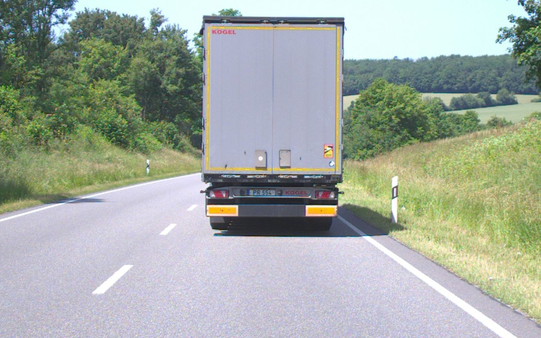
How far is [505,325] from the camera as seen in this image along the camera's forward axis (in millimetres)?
13974

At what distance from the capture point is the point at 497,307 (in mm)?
15448

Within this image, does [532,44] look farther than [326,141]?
Yes

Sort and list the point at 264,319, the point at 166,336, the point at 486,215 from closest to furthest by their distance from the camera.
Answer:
the point at 166,336 → the point at 264,319 → the point at 486,215

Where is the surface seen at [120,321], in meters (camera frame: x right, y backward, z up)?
(-1.36, -14.06, -1.37)

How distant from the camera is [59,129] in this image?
80.0 metres

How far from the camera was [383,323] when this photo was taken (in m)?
14.2

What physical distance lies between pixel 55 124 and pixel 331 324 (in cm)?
6690

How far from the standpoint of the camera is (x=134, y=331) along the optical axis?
13.2 m

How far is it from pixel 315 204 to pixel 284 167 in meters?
1.35

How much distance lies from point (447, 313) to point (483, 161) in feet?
124

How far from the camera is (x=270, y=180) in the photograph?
27.1 m

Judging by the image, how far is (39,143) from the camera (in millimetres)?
74691

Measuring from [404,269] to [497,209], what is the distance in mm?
10434

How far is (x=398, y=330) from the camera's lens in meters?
13.5

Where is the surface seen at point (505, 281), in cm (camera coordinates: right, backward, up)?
(273, -1790, -130)

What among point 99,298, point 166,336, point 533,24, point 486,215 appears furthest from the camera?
point 533,24

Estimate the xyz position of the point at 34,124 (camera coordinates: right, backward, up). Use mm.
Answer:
(-11511, -75582, 2168)

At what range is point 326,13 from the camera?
26.9 m

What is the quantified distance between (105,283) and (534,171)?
93.3 ft

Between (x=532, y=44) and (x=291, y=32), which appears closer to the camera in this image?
(x=291, y=32)

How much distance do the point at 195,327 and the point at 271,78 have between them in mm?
13749

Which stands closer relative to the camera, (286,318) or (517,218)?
(286,318)
